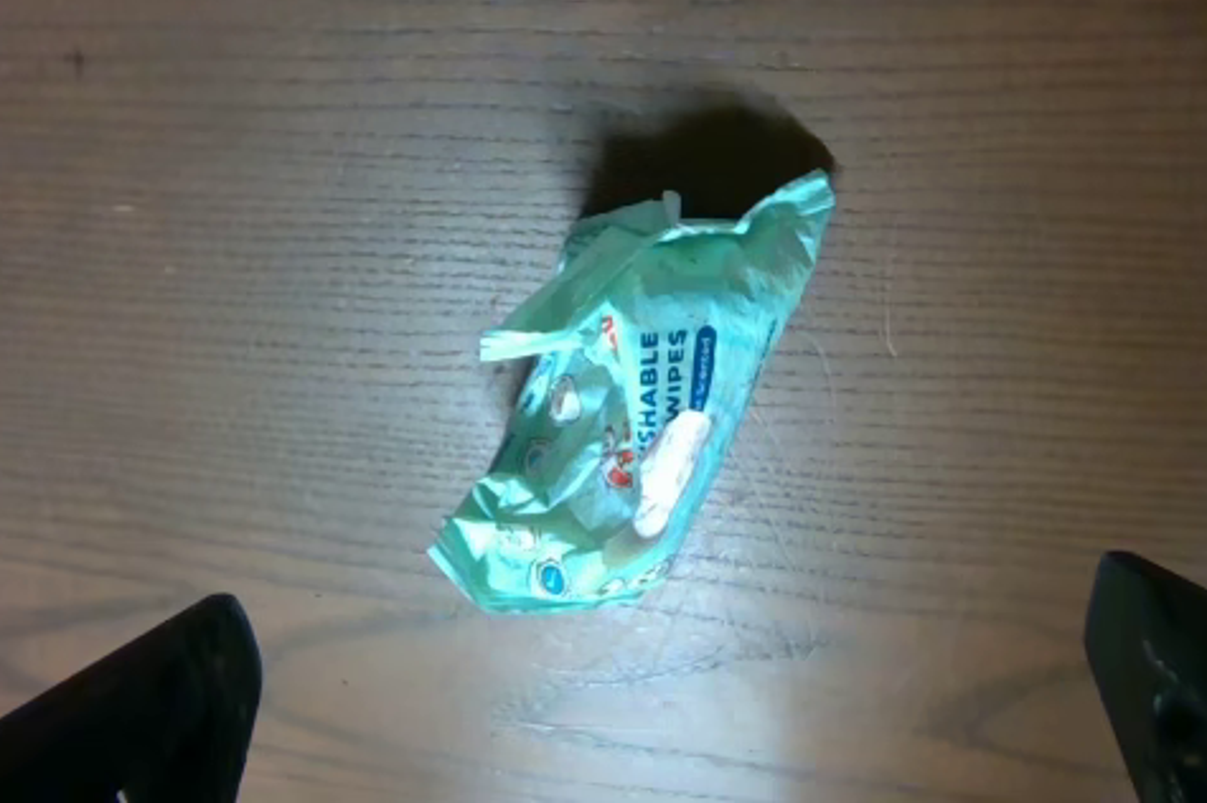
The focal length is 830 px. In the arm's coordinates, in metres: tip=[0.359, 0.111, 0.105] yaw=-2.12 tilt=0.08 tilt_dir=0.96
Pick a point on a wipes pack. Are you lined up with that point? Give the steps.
Wipes pack: pixel (641, 407)
Where the gripper would land: (676, 374)
Offset right in the image ≈ -0.007 m
Offset up in the image ≈ -0.006 m
Image right, in the arm's axes = (cos(yaw), sin(yaw)) = (cos(-2.12), sin(-2.12)) = (-0.522, -0.853)
Image up, in the arm's axes = (-sin(yaw), cos(yaw)) = (0.853, -0.522)
Move = offset right × image right + offset up × image up = -0.007 × (-0.522, -0.853) + (-0.006) × (0.853, -0.522) = (-0.001, 0.009) m
Goal = tip + move = (0.359, 0.111) + (-0.001, 0.009) = (0.358, 0.120) m
Distance to move = √((-0.001)² + 0.009²) = 0.009 m
Lined up (within 0.02 m)? 0.009 < 0.02, so yes
